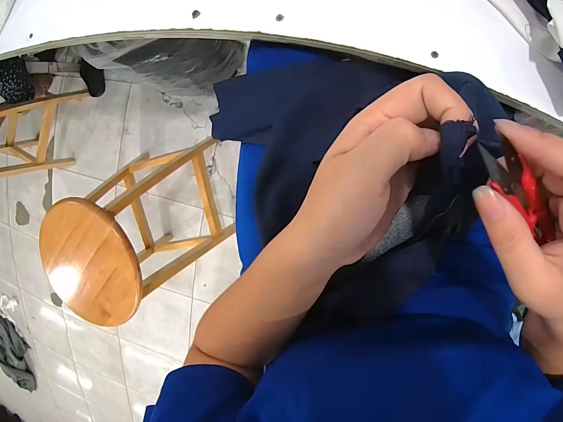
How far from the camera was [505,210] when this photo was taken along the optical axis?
13.3 centimetres

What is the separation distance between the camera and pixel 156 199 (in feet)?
3.850

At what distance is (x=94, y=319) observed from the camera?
2.022 feet

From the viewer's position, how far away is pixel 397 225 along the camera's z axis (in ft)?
0.835

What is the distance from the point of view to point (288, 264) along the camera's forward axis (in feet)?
0.663

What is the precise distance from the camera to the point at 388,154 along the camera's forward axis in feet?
0.463

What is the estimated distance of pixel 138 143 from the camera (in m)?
1.124

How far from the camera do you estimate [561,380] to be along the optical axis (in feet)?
0.659

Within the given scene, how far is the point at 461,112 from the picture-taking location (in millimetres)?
134
